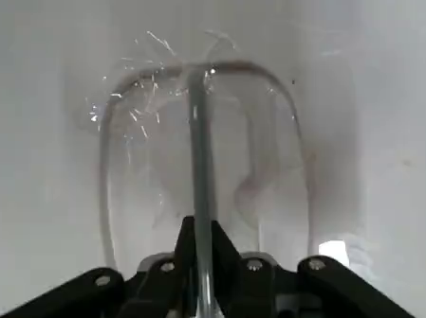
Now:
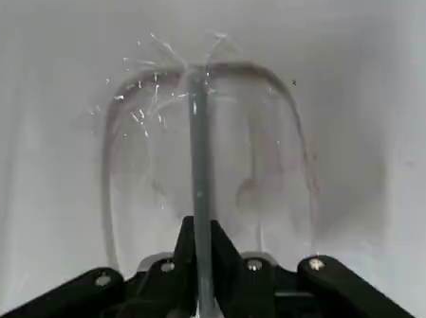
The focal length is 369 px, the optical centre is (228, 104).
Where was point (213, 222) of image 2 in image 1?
on the gripper
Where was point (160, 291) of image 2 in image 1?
on the gripper
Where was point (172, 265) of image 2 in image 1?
on the gripper
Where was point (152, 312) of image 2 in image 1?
on the gripper
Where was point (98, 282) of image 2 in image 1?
on the gripper
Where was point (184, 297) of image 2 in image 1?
on the gripper
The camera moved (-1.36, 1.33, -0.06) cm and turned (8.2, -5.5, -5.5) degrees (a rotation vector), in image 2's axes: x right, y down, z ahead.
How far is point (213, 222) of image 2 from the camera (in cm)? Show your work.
Match in image 1: it moves with the camera, so can't triangulate
Depth ≈ 14.7 cm
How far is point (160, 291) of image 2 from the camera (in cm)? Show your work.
Match in image 1: it moves with the camera, so can't triangulate
Depth ≈ 9.8 cm
